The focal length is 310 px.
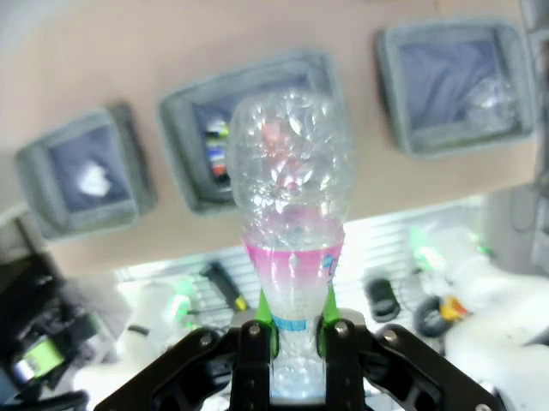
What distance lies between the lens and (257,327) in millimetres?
105

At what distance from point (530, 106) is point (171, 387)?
0.650 m

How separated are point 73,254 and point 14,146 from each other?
31.4 centimetres

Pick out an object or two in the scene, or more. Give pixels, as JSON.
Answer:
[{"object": "clear labelled water bottle", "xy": [292, 205]}]

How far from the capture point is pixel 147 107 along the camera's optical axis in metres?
0.531

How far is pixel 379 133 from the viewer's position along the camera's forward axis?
53.0 centimetres

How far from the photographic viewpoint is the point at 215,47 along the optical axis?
1.598ft

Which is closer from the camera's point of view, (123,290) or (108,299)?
(123,290)

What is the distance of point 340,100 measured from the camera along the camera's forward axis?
0.445 metres

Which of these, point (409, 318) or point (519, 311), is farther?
point (409, 318)

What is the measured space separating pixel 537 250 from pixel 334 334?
2.297m

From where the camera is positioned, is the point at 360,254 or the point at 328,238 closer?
the point at 328,238

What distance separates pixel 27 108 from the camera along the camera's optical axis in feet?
1.737

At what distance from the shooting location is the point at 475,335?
0.433m

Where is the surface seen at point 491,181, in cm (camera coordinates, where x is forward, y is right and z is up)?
(55.1, 46.2, 6.8)

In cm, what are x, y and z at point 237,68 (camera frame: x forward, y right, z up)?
(42.8, -5.2, 21.4)

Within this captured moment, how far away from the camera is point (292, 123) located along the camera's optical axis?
0.306 feet

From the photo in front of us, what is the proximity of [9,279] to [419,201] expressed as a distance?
1891 mm
